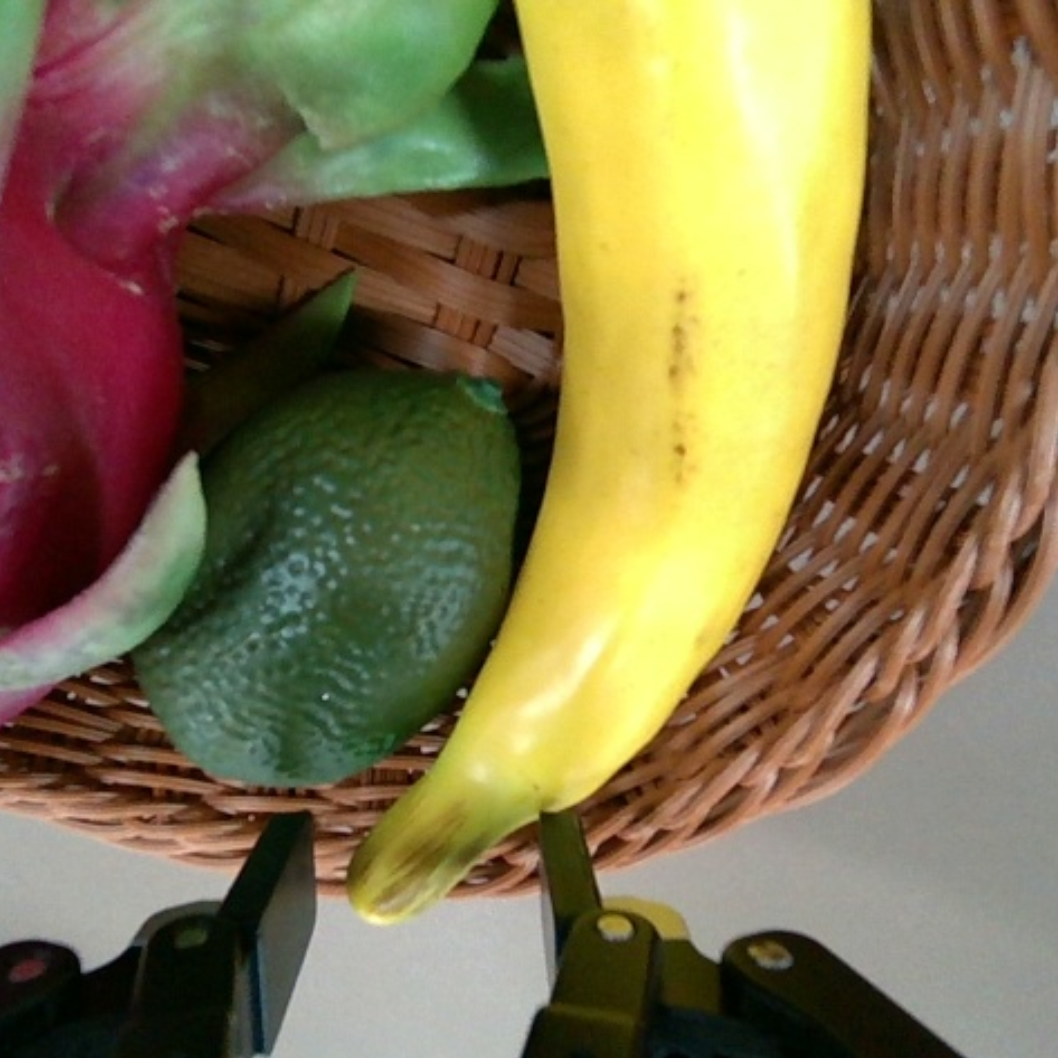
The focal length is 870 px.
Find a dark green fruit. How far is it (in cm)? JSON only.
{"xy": [341, 569], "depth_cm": 13.9}
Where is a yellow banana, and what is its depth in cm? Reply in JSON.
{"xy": [676, 403], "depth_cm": 11.9}
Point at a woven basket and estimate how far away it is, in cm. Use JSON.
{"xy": [965, 446], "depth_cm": 12.9}
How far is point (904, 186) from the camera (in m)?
0.130
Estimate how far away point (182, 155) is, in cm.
11.3
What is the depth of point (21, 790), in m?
0.179
